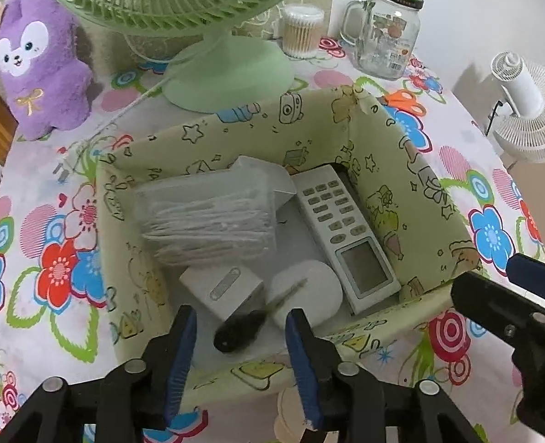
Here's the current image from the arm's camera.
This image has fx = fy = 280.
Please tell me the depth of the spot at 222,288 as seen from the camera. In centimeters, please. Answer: 17.9 centimetres
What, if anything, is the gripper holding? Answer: The gripper does not appear to be holding anything.
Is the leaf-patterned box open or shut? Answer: The leaf-patterned box is open at the top.
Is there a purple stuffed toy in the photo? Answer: Yes, there is a purple stuffed toy at the top left.
